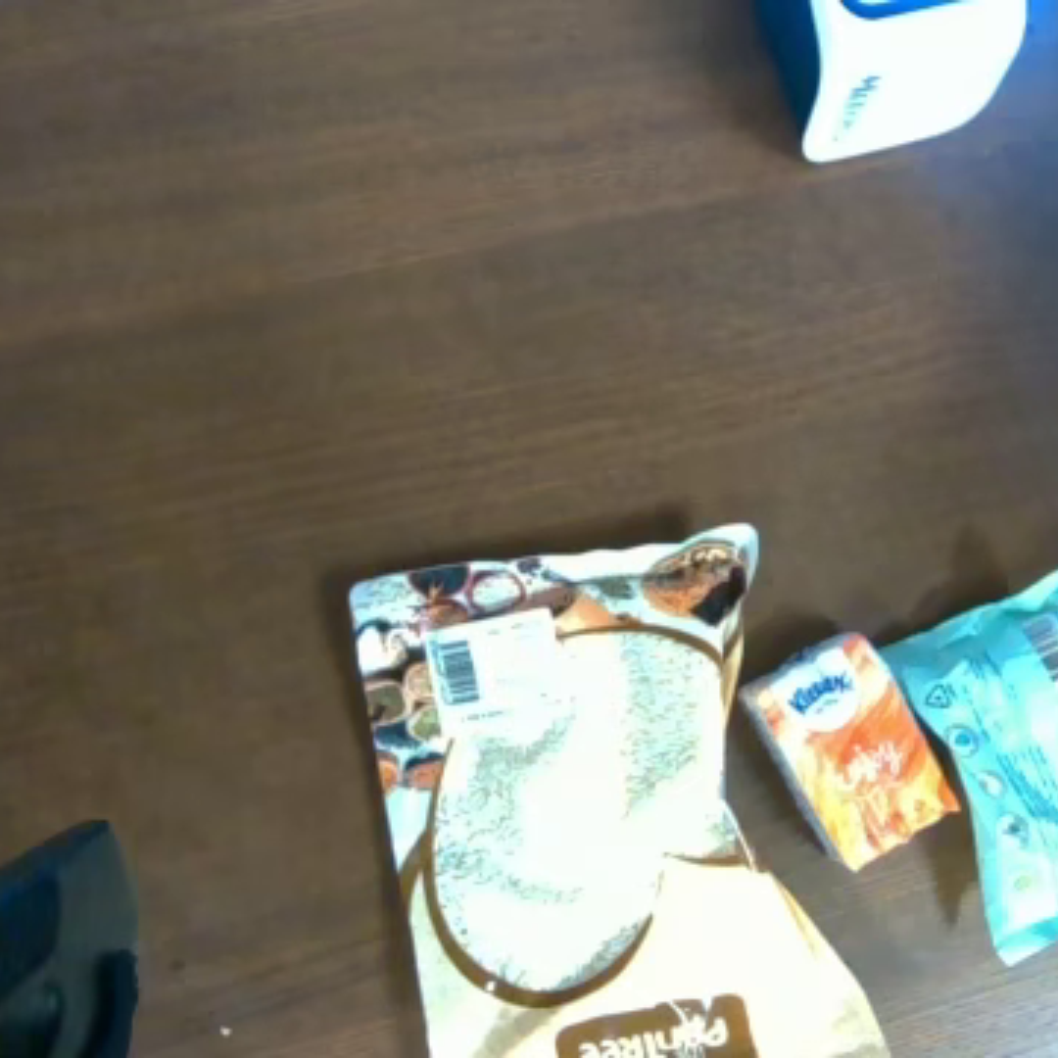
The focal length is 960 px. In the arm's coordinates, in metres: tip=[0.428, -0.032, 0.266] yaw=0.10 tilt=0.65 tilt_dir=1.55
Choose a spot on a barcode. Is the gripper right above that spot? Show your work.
Barcode: at (1041, 630)
Where the gripper would land: (539, 758)
Error right in the image ≈ 0.190 m
Error up in the image ≈ 0.048 m
Image right, in the arm's axes = (cos(yaw), sin(yaw)) = (cos(0.10), sin(0.10)) = (0.995, 0.100)
Image up, in the arm's axes = (-sin(yaw), cos(yaw)) = (-0.100, 0.995)
Move = error right · image right + error up · image up = 0.190 · (0.995, 0.100) + 0.048 · (-0.100, 0.995) = (0.184, 0.067) m
Target = tip + move = (0.428, -0.032) + (0.184, 0.067) = (0.612, 0.035) m
Distance to move = √(0.184² + 0.067²) = 0.196 m
Lined up (within 0.02 m)? 0.196 ≥ 0.02, so no
